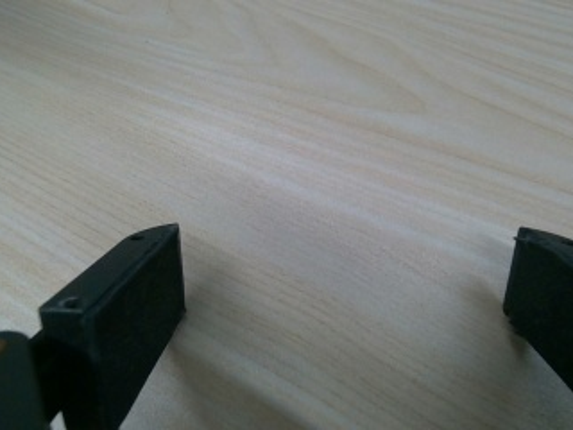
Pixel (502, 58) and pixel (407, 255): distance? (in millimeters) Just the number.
93

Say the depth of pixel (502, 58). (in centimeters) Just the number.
14.2

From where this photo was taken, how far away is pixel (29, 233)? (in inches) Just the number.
4.5

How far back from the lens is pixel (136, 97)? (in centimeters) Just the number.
13.9

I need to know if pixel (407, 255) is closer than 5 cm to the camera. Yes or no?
No

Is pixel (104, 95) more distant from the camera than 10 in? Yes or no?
No

